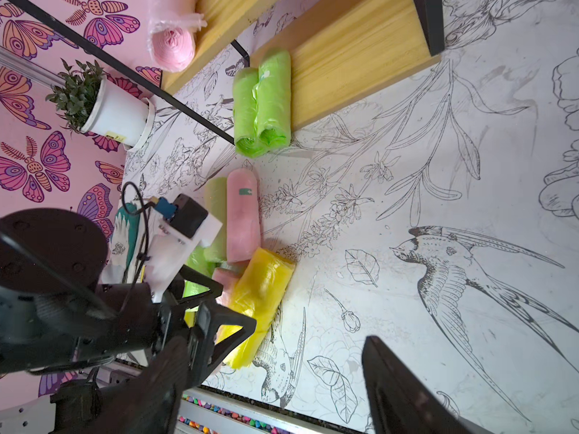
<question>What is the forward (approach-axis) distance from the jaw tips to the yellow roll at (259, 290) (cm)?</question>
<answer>roughly 17.5 centimetres</answer>
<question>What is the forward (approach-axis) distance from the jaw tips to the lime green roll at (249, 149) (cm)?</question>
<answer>roughly 33.9 centimetres</answer>
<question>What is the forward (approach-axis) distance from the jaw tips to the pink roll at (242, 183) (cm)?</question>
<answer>roughly 29.5 centimetres</answer>
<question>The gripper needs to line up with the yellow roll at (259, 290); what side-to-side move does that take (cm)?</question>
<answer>2.0 centimetres left</answer>
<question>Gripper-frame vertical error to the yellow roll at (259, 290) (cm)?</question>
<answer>13.4 centimetres down</answer>
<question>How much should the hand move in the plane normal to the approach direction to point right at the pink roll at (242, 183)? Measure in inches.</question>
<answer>2.0 inches left, 1.7 inches down</answer>
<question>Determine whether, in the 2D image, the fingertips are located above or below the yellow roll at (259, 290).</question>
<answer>below</answer>
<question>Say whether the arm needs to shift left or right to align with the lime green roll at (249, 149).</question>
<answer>left</answer>
